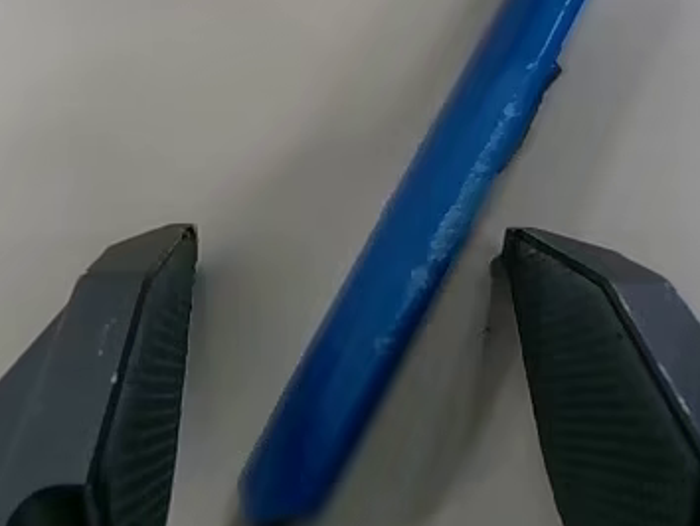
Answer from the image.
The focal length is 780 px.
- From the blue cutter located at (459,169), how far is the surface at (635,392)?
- approximately 4.2 cm
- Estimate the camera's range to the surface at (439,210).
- approximately 10.1 cm
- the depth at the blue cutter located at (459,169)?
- approximately 10.3 cm
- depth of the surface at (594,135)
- approximately 11.7 cm
